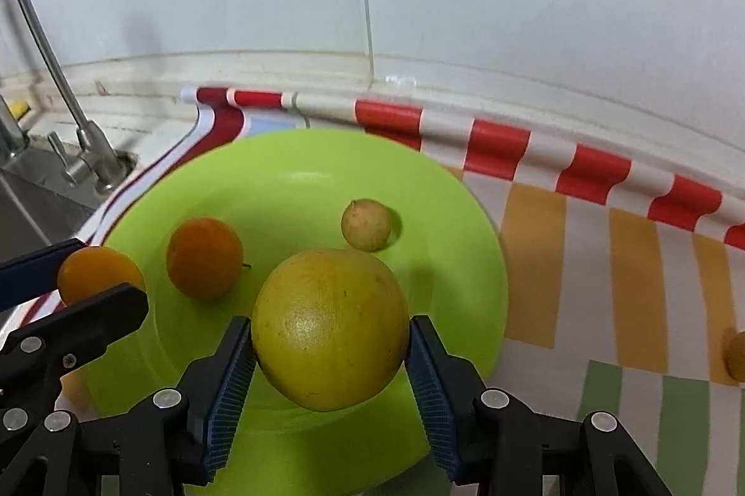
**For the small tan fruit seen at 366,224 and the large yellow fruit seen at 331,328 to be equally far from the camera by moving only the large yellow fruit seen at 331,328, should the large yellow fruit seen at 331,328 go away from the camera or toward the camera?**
Away from the camera.

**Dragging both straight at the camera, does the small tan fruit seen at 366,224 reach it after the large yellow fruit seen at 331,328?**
Yes.

